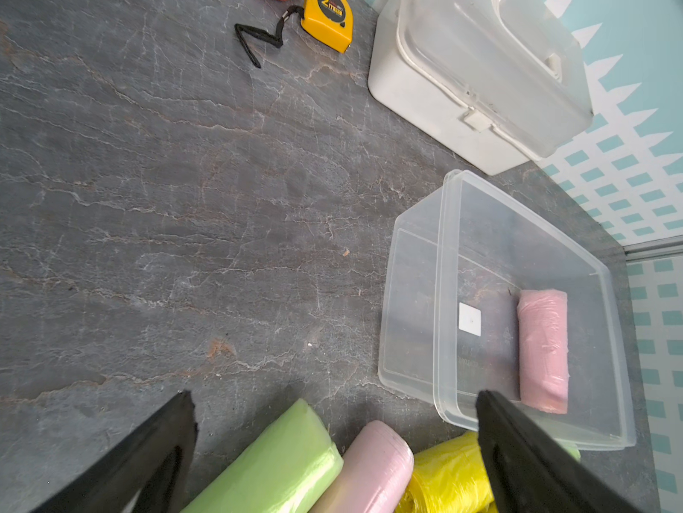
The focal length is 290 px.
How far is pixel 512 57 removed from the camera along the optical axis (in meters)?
0.290

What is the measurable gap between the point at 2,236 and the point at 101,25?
16.5 centimetres

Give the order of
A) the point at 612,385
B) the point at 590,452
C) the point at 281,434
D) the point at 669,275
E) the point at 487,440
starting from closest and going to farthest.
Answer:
1. the point at 487,440
2. the point at 281,434
3. the point at 612,385
4. the point at 590,452
5. the point at 669,275

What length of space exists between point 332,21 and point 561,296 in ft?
1.383

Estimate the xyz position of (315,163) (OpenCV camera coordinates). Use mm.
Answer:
(-27, -89, 291)

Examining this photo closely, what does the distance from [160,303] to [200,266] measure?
36 mm

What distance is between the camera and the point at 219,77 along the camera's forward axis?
25.5 cm

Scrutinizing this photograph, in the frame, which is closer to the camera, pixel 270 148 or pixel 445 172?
pixel 270 148

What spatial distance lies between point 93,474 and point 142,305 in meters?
0.154

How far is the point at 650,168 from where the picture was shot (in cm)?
55.1

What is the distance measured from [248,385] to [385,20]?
40.8cm

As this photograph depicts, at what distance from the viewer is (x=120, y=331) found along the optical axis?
18.5 cm

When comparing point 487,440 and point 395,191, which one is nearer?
point 487,440

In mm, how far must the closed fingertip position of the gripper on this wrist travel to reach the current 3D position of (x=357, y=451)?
161

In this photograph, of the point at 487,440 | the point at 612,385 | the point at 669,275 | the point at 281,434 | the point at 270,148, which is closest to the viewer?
the point at 487,440

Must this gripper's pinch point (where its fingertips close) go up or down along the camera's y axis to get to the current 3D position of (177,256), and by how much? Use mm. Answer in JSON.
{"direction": "up", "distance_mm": 48}

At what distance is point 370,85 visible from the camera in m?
0.348

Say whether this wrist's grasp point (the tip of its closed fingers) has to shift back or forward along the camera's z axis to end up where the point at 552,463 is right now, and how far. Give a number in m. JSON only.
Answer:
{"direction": "back", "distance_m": 0.033}

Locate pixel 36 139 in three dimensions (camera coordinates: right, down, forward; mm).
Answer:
(-202, -72, 180)

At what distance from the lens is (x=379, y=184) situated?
33.2 centimetres

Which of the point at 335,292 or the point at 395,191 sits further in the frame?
the point at 395,191

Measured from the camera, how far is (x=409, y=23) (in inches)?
11.34

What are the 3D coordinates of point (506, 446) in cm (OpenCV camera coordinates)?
(4.3, 4.7, 7.8)

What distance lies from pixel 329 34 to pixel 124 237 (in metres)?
0.285

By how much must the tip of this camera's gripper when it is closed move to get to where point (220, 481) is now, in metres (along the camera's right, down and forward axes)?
(-0.075, 0.087, 0.089)

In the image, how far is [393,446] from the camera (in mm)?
226

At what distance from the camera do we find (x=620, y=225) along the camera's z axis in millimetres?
686
